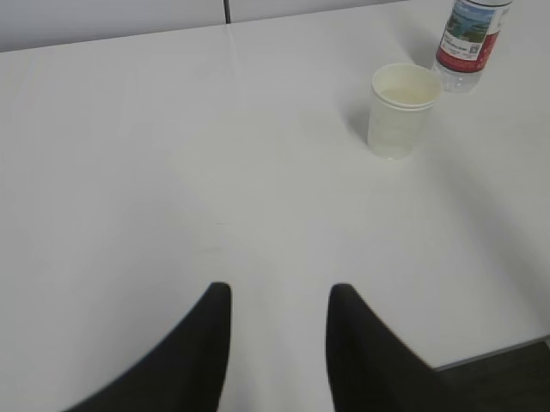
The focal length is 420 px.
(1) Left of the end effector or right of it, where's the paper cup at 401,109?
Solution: Right for the paper cup at 401,109.
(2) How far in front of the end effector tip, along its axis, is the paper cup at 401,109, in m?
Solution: 0.323 m from the fingertips.
